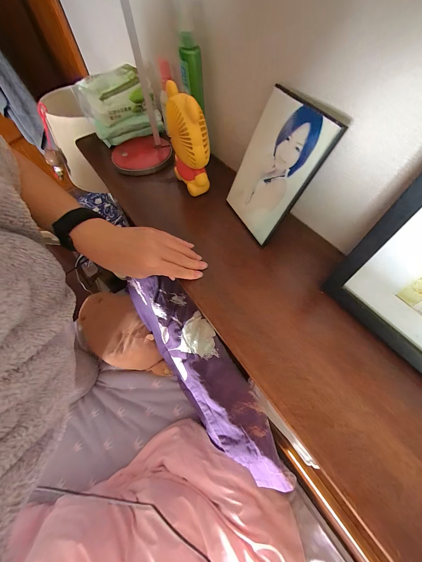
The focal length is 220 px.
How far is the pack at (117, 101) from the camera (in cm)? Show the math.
Edge pixels: (97, 73), (120, 144)
True size ≈ 16.6 cm
Size in pixels = √((120 - 97)² + (144 - 73)²) = 75 px
Distance from the camera = focal length × true size / size in pixels = 220 × 16.6 / 75 = 48.7 cm
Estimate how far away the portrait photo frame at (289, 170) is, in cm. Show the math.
Edge pixels: (314, 102), (251, 235)
True size ≈ 21.8 cm
Size in pixels = √((314 - 251)² + (235 - 102)²) = 147 px
Distance from the camera = focal length × true size / size in pixels = 220 × 21.8 / 147 = 32.6 cm
